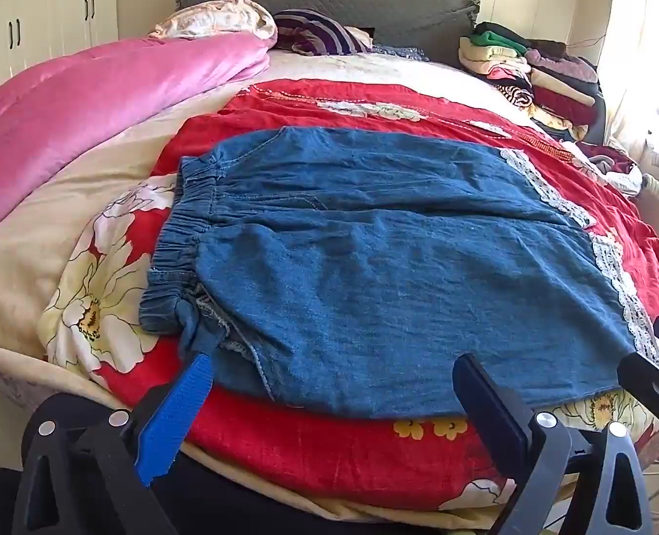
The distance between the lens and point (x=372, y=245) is 22.1 cm.
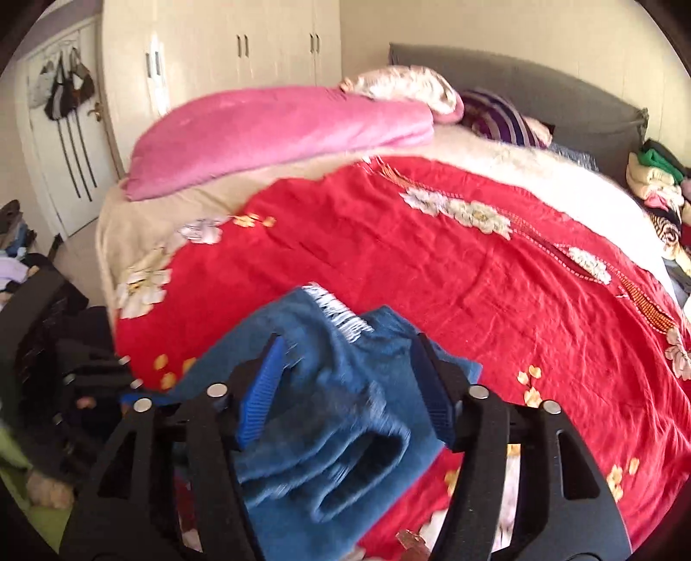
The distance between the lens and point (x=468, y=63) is 136.3 cm.
